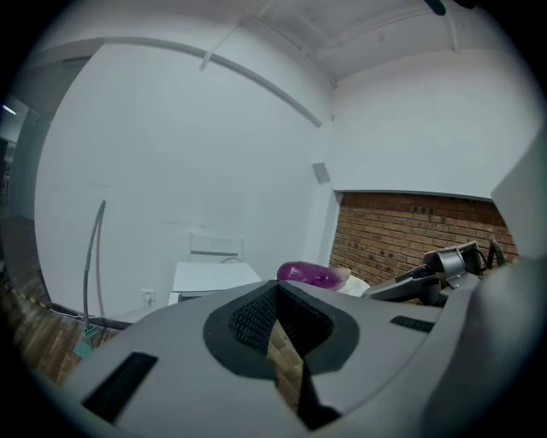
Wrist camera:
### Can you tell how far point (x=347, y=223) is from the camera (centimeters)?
About 121.3 centimeters.

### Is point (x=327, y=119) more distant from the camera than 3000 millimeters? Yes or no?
No.

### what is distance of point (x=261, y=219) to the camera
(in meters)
About 0.963 meters.

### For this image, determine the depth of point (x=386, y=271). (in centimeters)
About 83.3 centimeters.

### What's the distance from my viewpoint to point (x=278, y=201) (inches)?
About 40.6 inches.

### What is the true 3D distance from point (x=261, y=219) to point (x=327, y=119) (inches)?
About 53.5 inches.

